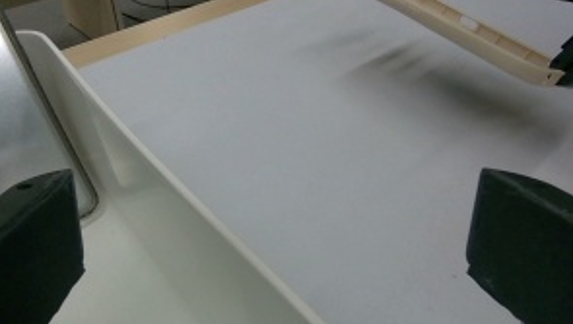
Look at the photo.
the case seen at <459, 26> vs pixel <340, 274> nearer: pixel <340, 274>
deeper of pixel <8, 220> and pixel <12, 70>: pixel <12, 70>
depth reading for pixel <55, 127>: 23.6cm
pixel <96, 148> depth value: 21.9cm
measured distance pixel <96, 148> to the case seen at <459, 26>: 25.3cm
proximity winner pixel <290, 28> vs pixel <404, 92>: pixel <404, 92>
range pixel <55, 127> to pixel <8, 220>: 19.6cm
